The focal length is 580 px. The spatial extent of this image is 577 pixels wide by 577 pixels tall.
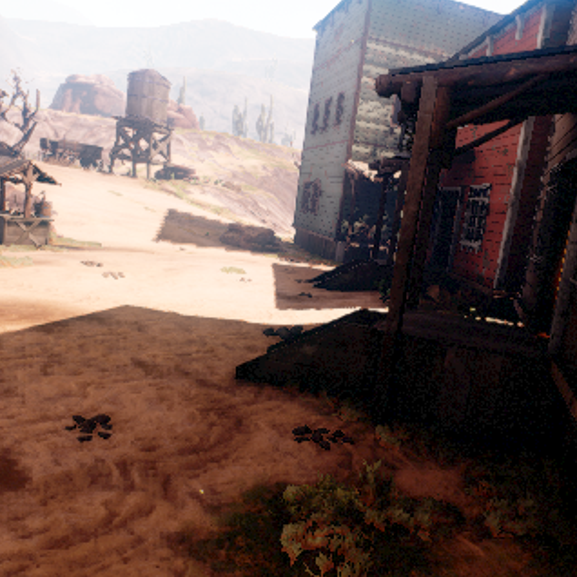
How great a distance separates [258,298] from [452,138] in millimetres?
6503

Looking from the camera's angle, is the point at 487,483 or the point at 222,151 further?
the point at 222,151

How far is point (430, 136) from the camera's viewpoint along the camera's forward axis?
579 centimetres

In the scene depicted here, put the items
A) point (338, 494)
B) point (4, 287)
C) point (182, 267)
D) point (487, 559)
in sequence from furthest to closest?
point (182, 267) → point (4, 287) → point (338, 494) → point (487, 559)

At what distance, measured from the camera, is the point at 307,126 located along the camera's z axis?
3051 centimetres

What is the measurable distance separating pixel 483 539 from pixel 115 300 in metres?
8.64

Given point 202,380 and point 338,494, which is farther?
point 202,380

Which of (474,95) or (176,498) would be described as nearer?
(176,498)

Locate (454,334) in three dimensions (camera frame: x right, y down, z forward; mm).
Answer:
(1959, 535, 6564)

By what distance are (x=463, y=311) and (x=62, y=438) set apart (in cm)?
932

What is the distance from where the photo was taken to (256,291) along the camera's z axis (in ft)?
46.3

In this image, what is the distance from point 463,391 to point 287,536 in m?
2.99

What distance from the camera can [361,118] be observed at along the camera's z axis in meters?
23.3

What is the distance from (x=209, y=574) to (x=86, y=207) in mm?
24458

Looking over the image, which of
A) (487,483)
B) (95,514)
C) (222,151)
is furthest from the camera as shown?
(222,151)

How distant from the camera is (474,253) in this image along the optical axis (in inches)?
543

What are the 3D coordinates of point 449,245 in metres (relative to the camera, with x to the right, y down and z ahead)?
(4.85, -1.28, 16.83)

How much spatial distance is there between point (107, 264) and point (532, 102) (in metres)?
11.1

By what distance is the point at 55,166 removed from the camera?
36.4 m

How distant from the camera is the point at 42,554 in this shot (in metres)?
3.66

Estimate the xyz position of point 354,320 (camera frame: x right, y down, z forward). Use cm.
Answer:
(96, 44, 799)

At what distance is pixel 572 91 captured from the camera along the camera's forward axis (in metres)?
6.38

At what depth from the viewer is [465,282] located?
1392 cm
